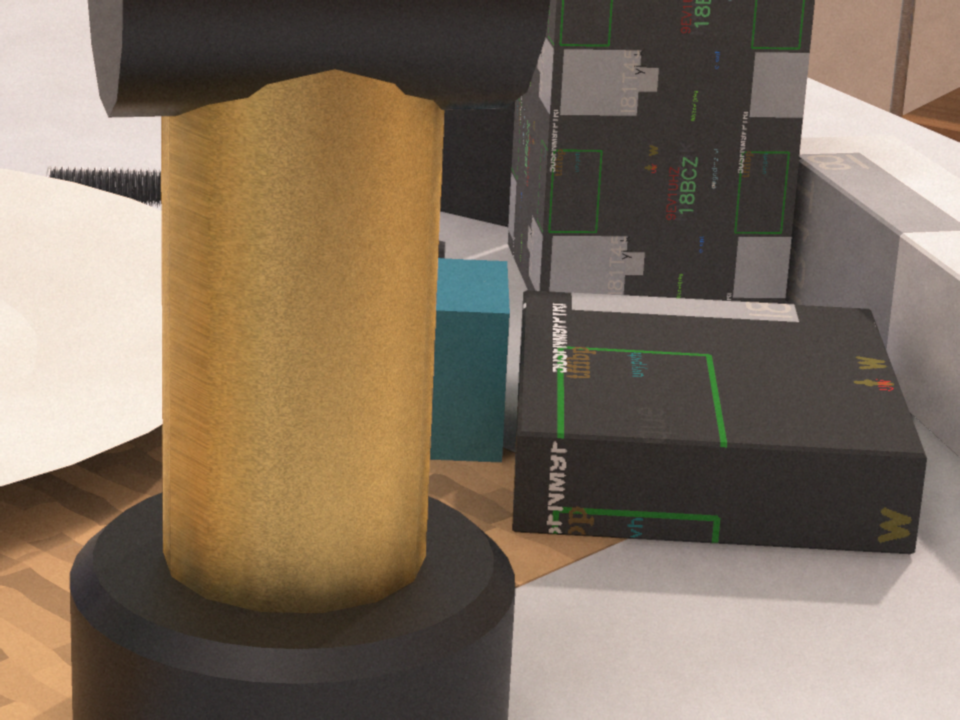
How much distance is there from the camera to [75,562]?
397 mm

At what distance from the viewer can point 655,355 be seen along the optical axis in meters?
0.527

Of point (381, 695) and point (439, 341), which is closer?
point (381, 695)

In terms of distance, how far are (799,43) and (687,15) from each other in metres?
0.031

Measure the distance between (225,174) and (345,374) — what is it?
37 millimetres

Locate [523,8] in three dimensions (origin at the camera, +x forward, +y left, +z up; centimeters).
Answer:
(34.2, -0.7, 5.3)

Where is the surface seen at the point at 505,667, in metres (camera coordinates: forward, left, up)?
(0.393, -0.004, -0.053)

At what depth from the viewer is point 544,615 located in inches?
17.96

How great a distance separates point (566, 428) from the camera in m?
0.484

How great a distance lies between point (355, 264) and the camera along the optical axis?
357 millimetres

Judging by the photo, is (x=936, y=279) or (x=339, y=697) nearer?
(x=339, y=697)

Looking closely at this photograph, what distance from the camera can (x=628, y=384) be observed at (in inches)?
20.05

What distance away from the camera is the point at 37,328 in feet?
1.899

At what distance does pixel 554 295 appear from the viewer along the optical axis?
56.2 centimetres

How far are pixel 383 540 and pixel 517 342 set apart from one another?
225 millimetres

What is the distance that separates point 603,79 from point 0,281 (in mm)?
169

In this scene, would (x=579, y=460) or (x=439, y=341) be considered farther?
(x=439, y=341)
